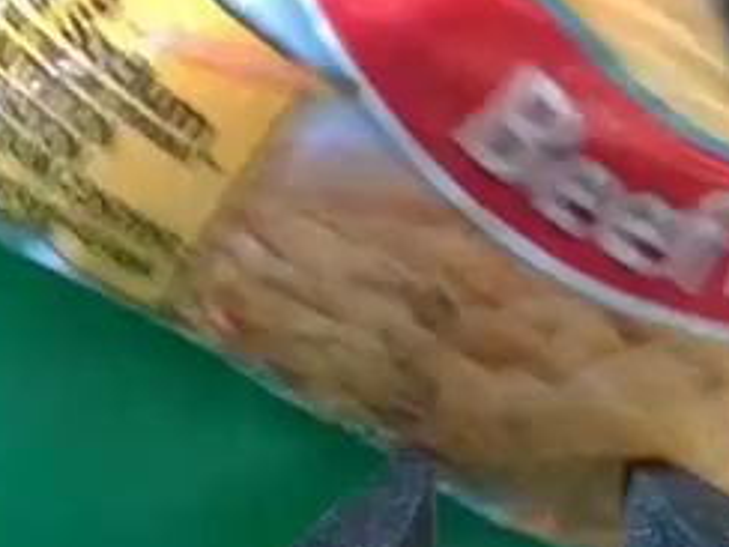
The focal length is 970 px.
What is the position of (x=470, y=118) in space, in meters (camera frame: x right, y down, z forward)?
(0.010, -0.015, 0.093)

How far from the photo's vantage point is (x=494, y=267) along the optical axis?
0.099 metres

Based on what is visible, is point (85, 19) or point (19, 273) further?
point (19, 273)

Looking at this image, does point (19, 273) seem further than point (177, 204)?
Yes

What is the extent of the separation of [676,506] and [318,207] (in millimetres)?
45

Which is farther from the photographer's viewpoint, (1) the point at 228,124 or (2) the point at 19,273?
(2) the point at 19,273

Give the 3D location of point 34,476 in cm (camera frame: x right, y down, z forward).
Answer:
(-3.8, 2.3, 11.3)

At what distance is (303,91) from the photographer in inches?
3.66

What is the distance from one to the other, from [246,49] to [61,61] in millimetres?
17

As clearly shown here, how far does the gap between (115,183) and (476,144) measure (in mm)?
35

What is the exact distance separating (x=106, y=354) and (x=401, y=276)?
4.1 cm

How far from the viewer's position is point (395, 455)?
10.4 centimetres

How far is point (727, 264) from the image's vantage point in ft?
0.325

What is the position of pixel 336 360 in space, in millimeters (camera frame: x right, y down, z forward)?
(-3, 9, 102)

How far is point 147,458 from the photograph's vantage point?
117 millimetres

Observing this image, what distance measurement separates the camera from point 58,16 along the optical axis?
0.304 ft

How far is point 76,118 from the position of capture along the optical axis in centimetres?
9.4

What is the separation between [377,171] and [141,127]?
0.89 inches

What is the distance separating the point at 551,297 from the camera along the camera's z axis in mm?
99

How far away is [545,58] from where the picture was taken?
0.091m

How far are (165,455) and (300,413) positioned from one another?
17mm
